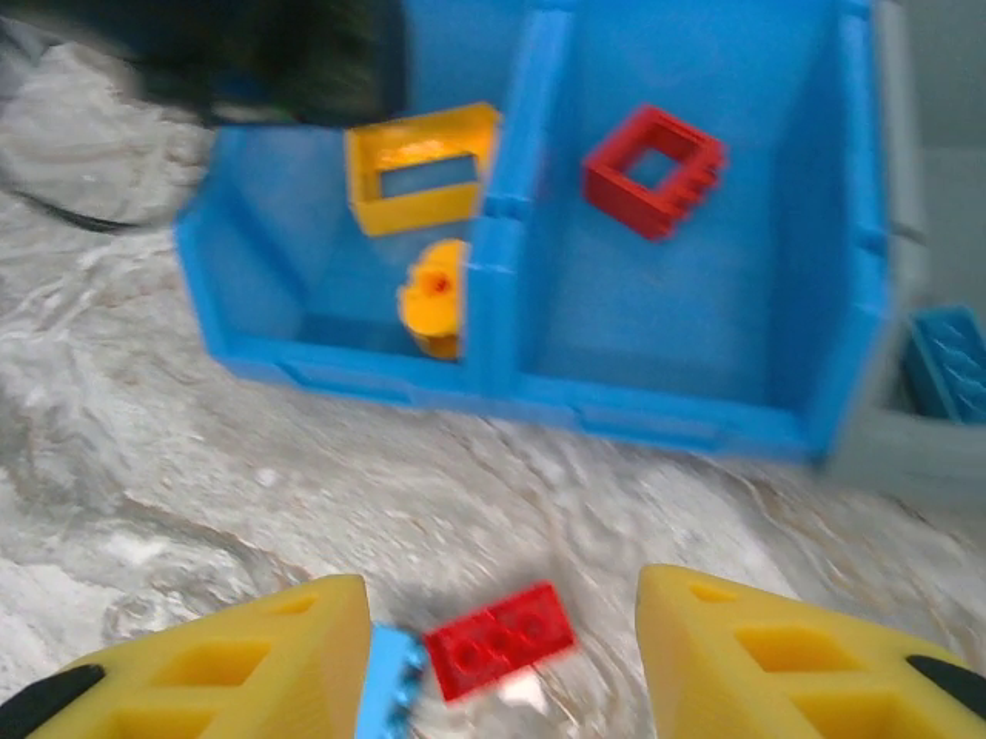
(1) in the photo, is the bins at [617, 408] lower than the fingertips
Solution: no
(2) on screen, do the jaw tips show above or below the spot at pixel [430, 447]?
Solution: below
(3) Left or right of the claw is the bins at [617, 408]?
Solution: right
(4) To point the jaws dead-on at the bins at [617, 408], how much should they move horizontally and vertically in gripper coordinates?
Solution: 5.5 centimetres right and 6.1 centimetres down
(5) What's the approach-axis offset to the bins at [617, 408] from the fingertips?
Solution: approximately 17.1 centimetres
